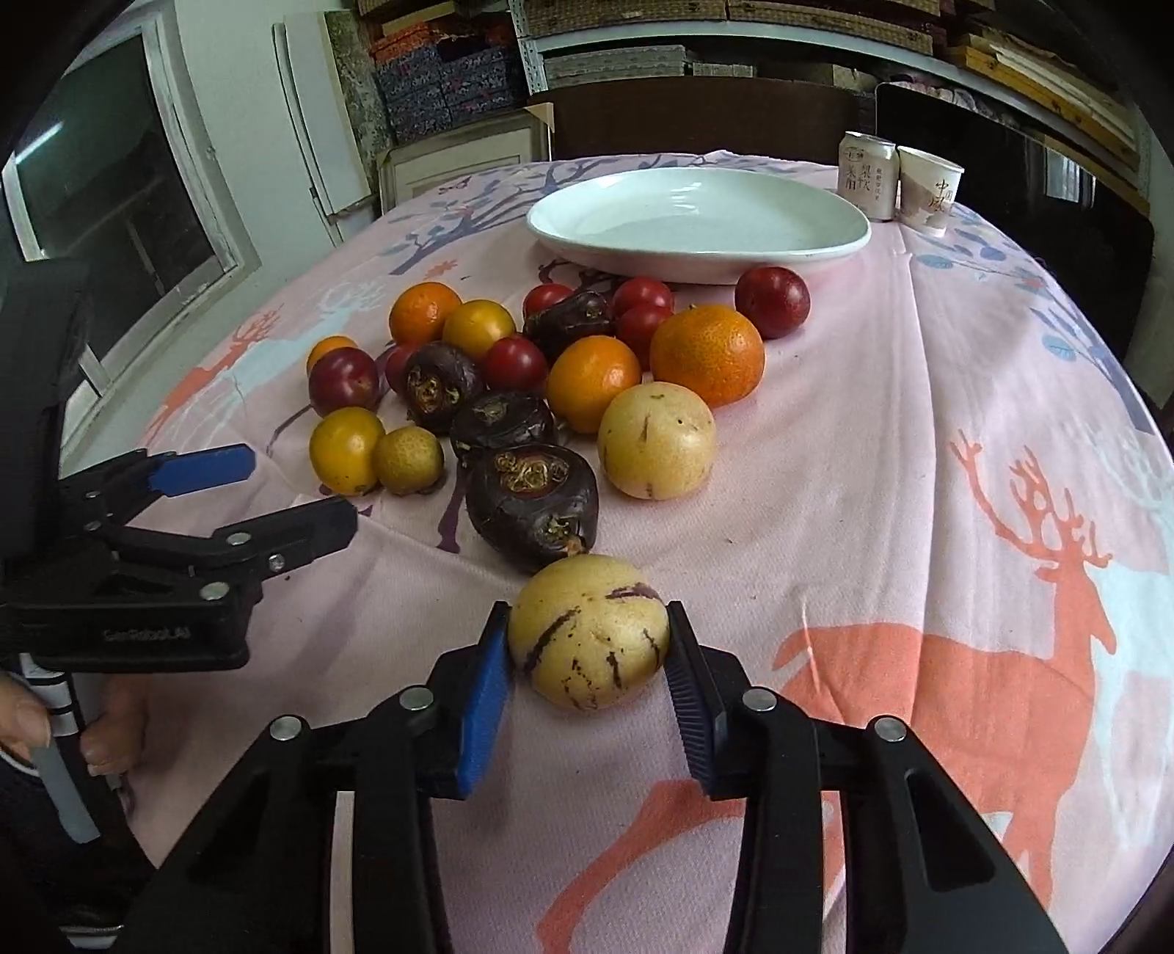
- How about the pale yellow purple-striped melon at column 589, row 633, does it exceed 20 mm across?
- Yes
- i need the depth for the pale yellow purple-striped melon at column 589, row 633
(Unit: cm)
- About 9.6 cm
